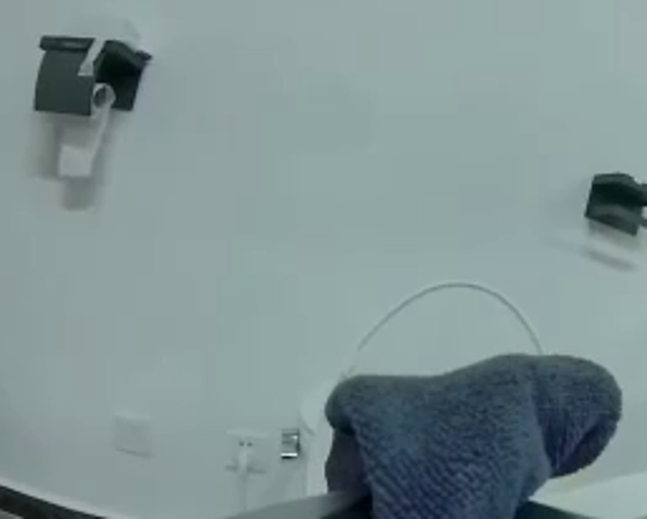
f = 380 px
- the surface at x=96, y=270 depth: 29 inches
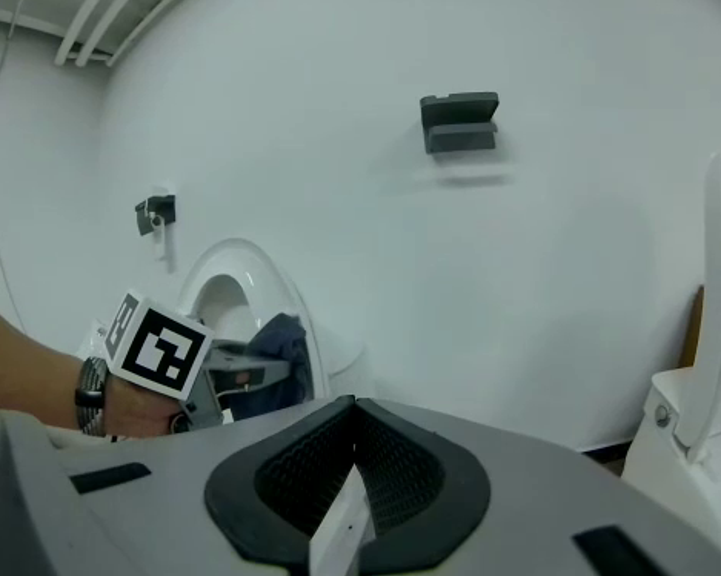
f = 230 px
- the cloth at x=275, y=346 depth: 10 inches
